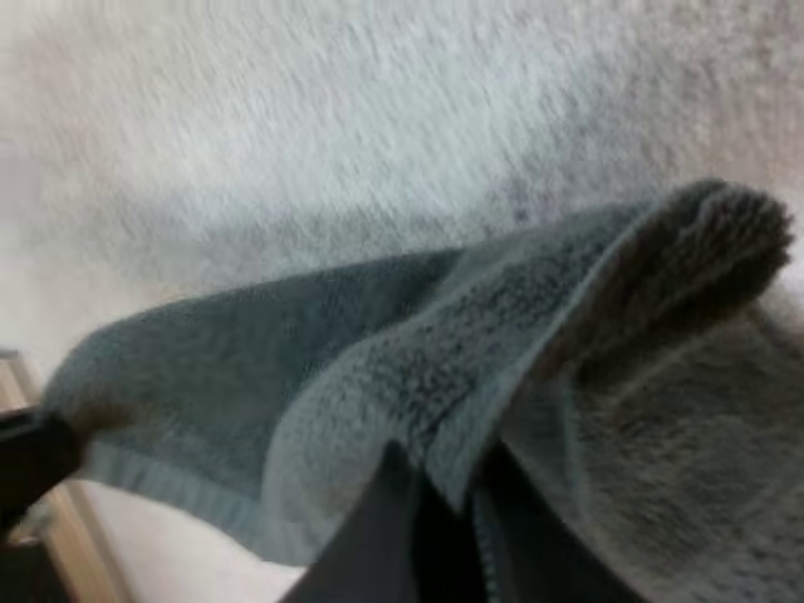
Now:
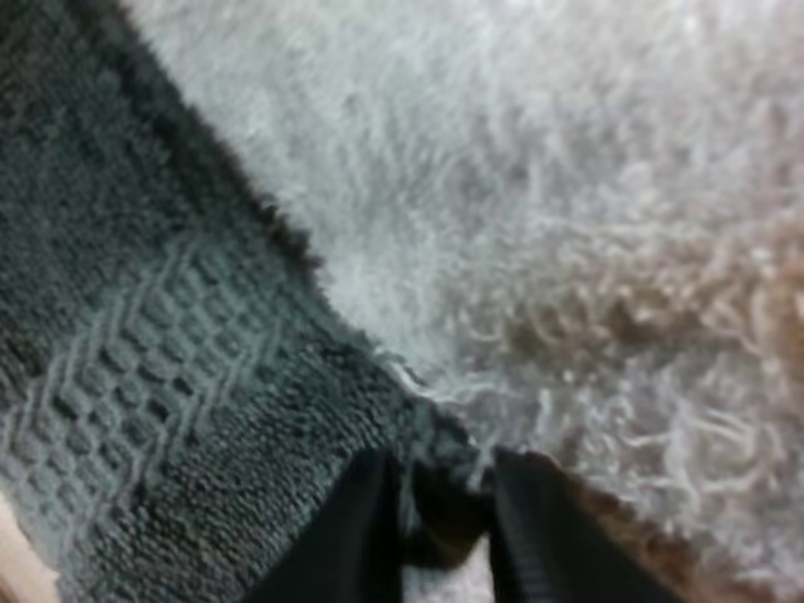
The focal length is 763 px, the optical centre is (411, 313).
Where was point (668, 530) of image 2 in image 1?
out of view
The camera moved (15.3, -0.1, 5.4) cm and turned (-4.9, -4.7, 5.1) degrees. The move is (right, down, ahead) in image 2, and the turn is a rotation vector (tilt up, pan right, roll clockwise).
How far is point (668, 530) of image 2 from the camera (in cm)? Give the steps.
Same point in image 1: out of view, so can't triangulate
Estimated depth ≈ 9.8 cm
